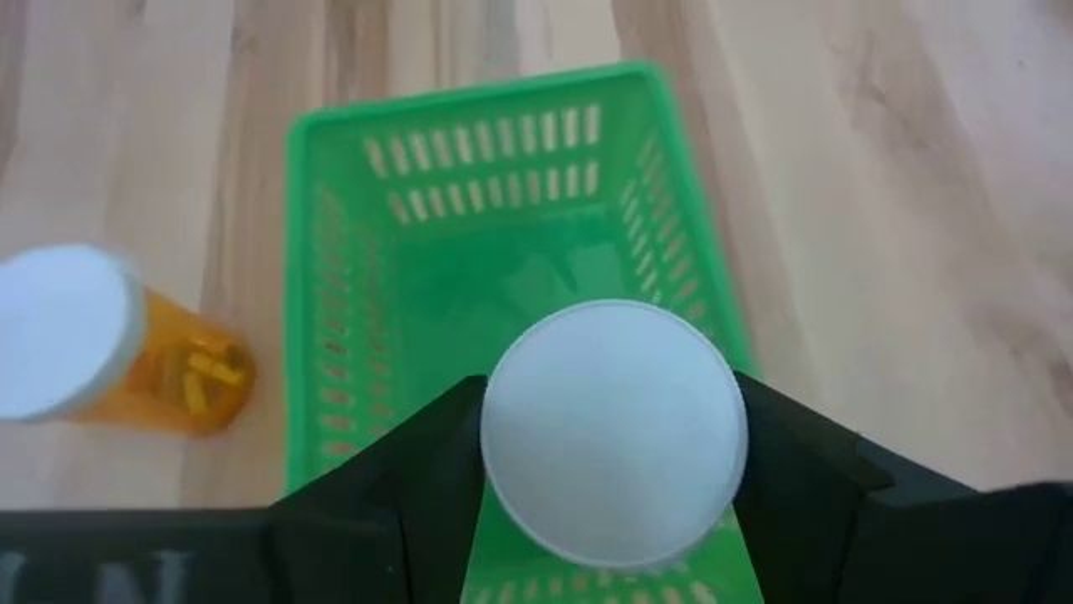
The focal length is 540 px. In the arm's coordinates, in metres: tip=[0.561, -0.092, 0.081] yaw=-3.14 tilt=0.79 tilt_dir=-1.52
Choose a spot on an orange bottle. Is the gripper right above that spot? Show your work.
Orange bottle: at (101, 354)
Spot straight below the gripper: (596, 399)
Offset right in the image ≈ -0.113 m
Offset up in the image ≈ 0.012 m
Image right, in the arm's axes = (cos(yaw), sin(yaw)) = (cos(-3.14), sin(-3.14)) = (-1.000, -0.002)
Image up, in the arm's axes = (-sin(yaw), cos(yaw)) = (0.002, -1.000)
Move = offset right × image right + offset up × image up = -0.113 × (-1.000, -0.002) + 0.012 × (0.002, -1.000) = (0.113, -0.012) m
Target = tip + move = (0.561, -0.092) + (0.113, -0.012) = (0.674, -0.104) m
Length of the move = √(0.113² + (-0.012)²) = 0.114 m
Lined up (within 0.02 m)? 0.114 ≥ 0.02, so no
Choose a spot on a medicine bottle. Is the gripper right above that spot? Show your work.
Medicine bottle: at (616, 430)
Spot straight below the gripper: (596, 399)
Offset right in the image ≈ 0.002 m
Offset up in the image ≈ -0.011 m
Image right, in the arm's axes = (cos(yaw), sin(yaw)) = (cos(-3.14), sin(-3.14)) = (-1.000, -0.002)
Image up, in the arm's axes = (-sin(yaw), cos(yaw)) = (0.002, -1.000)
Move = offset right × image right + offset up × image up = 0.002 × (-1.000, -0.002) + (-0.011) × (0.002, -1.000) = (-0.002, 0.011) m
Target = tip + move = (0.561, -0.092) + (-0.002, 0.011) = (0.559, -0.081) m
Length of the move = √((-0.002)² + 0.011²) = 0.011 m
Lined up (within 0.02 m)? 0.011 < 0.02, so yes
